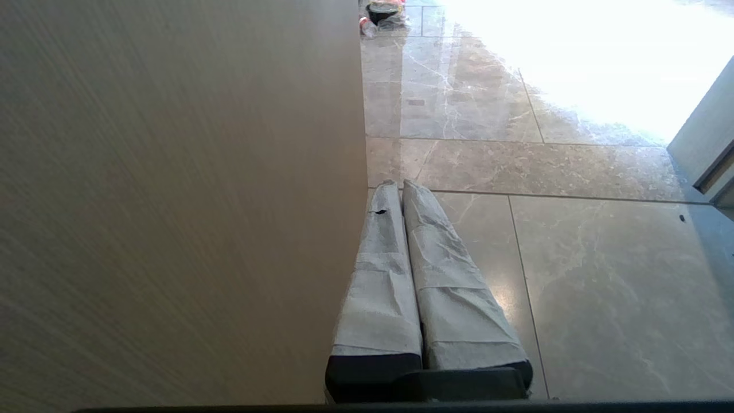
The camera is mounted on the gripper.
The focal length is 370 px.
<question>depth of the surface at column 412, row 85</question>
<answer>That's 150.0 centimetres.</answer>
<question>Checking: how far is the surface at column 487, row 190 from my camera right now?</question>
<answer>That's 108.8 centimetres.</answer>
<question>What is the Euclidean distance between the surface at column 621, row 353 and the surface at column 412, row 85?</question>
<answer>roughly 113.8 centimetres</answer>
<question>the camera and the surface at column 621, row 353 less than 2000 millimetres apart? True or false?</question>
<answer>True</answer>
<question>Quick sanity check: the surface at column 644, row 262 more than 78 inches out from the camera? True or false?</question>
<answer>False</answer>
